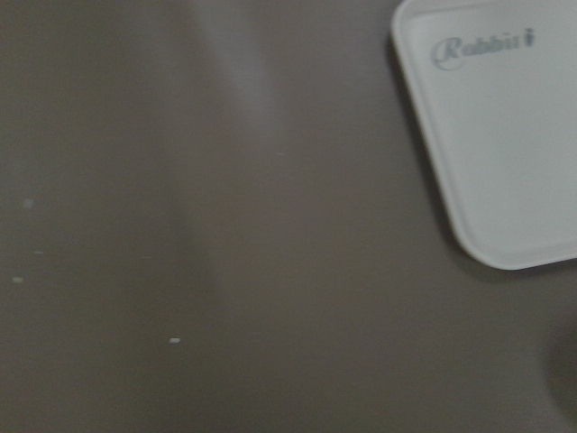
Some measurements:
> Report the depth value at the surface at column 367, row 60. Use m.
0.331 m
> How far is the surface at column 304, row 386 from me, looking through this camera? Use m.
0.281 m
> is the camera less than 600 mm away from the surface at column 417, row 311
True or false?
true
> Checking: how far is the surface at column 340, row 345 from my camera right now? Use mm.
287 mm
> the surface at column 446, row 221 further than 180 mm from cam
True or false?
true
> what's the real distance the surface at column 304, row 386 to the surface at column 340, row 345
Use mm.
36 mm
